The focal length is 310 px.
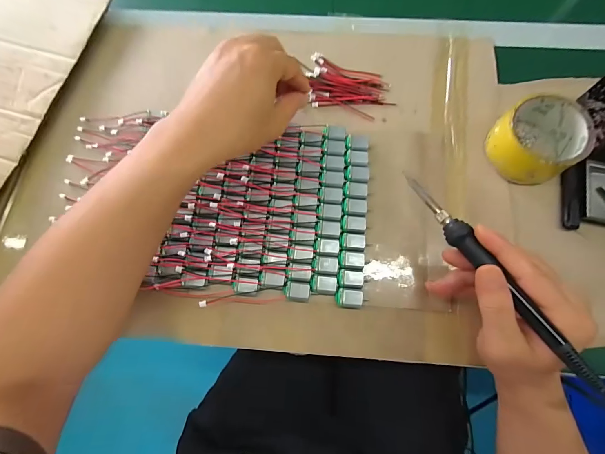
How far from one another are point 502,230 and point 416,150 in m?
0.132

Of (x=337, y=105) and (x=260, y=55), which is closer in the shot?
(x=260, y=55)

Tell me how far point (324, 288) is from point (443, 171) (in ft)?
0.641

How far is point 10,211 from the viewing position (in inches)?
14.37

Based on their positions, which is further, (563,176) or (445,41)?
(445,41)

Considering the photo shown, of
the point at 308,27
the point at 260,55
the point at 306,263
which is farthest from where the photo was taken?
the point at 308,27

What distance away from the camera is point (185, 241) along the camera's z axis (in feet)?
1.092

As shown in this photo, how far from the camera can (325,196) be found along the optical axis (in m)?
0.341

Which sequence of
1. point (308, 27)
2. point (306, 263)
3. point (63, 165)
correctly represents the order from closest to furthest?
point (306, 263) → point (63, 165) → point (308, 27)

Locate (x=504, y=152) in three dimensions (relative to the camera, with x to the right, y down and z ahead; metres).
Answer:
(0.220, -0.081, 0.335)

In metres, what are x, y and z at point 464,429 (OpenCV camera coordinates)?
(0.206, 0.256, 0.389)

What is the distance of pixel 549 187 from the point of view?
35.2 centimetres

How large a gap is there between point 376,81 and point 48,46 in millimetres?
431

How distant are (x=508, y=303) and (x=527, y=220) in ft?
0.540

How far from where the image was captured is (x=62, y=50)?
40.6 centimetres

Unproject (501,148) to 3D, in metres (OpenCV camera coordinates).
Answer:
(0.218, -0.085, 0.336)

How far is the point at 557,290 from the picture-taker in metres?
0.231

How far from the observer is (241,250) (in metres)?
0.326

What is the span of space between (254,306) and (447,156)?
27.9cm

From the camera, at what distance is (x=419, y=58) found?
40.3 cm

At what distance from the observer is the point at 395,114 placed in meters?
0.380

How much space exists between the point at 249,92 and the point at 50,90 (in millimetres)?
313

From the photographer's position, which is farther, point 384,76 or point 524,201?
point 384,76
